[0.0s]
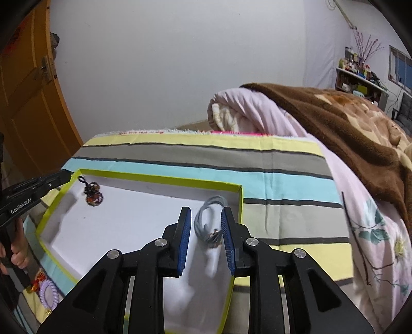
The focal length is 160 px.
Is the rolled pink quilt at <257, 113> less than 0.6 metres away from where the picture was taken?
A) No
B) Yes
B
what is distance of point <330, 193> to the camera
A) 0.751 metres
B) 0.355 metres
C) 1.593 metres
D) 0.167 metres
D
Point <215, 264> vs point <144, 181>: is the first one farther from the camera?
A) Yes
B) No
B
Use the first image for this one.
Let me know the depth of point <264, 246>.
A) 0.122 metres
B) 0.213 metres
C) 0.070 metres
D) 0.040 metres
C
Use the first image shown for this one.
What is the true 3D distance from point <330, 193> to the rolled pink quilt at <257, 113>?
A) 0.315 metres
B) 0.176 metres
A
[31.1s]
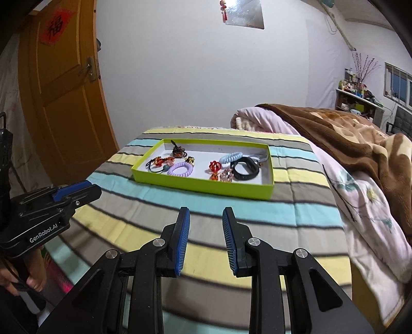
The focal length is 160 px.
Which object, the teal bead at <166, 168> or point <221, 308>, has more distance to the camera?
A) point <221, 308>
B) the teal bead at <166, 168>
B
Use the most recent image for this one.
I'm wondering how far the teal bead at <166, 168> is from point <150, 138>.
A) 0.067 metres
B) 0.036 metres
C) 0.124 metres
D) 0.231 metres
D
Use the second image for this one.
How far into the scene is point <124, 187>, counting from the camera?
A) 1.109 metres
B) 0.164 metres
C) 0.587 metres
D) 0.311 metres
D
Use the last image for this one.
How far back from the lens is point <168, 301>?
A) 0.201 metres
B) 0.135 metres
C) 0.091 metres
B
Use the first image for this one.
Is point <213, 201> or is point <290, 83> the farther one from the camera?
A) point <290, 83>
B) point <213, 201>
A
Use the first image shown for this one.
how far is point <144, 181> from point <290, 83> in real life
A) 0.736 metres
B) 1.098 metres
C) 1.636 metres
C
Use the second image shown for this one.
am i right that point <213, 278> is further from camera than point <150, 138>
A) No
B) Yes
A
